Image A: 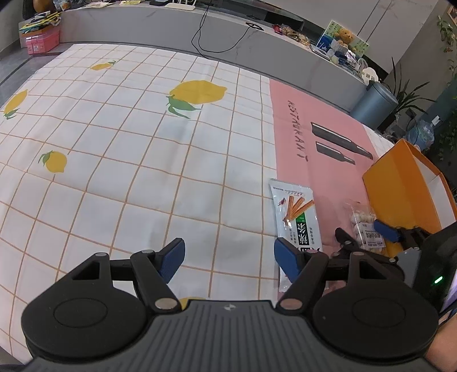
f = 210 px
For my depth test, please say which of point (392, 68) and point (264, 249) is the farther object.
point (392, 68)
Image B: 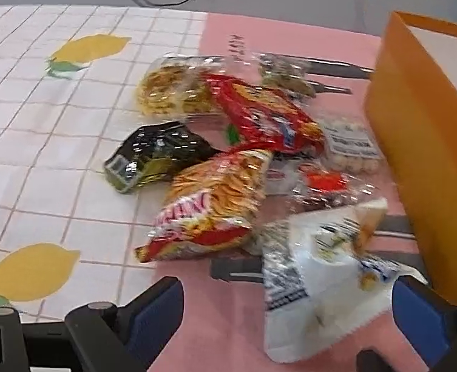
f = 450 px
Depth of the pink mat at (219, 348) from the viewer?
26.2 cm
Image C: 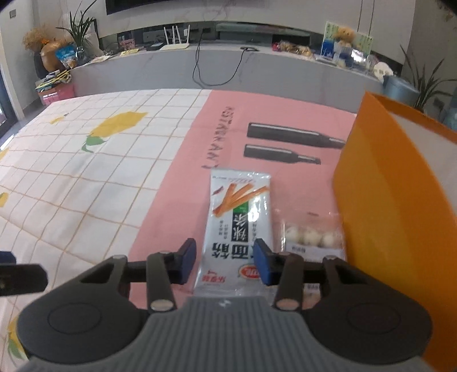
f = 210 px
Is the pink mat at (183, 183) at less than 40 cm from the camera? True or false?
true
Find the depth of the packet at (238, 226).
17.6 cm
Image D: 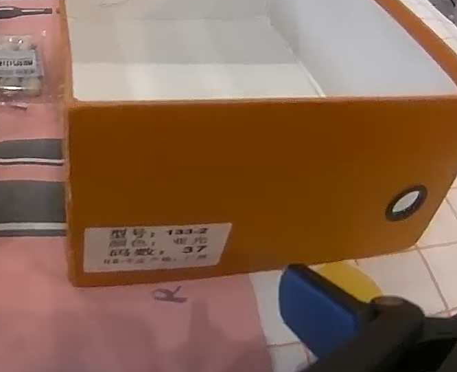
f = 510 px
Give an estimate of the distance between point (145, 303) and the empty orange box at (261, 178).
9.0 cm
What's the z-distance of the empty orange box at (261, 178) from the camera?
23.0 cm
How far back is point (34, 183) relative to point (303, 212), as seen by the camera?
4.6 cm
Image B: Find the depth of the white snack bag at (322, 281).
23.6 cm
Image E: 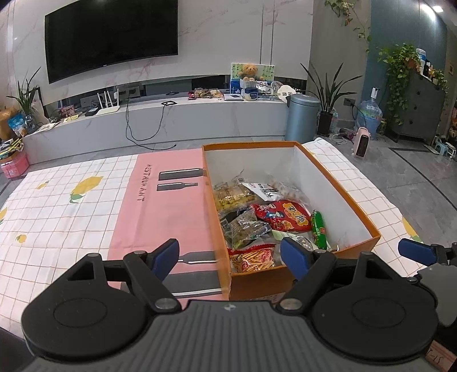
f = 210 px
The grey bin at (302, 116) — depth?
148.6 cm
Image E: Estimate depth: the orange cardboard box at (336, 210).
33.3 cm
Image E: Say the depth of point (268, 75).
166.3 cm
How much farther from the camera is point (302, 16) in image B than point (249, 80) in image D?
119.2 cm
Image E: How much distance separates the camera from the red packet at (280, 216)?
38.1 cm
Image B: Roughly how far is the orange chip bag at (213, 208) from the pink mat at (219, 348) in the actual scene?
8.5 cm
